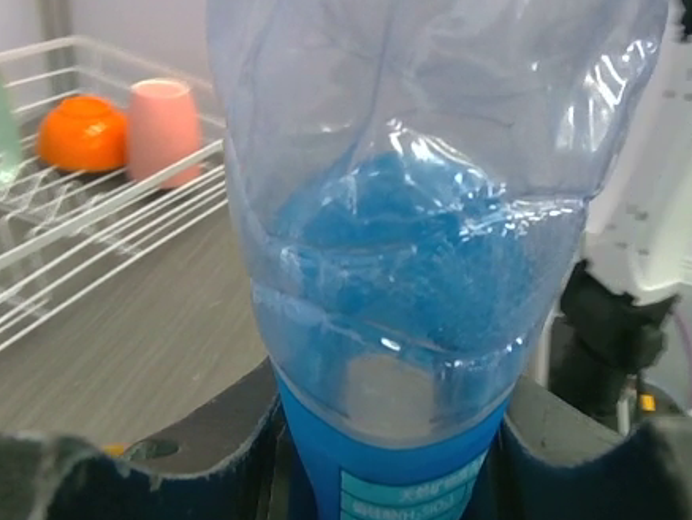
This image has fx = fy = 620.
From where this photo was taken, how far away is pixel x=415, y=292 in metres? 0.073 metres
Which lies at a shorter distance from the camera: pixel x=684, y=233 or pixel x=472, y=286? pixel x=472, y=286
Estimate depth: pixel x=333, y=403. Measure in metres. 0.079 metres
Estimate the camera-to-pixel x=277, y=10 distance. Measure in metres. 0.083 metres
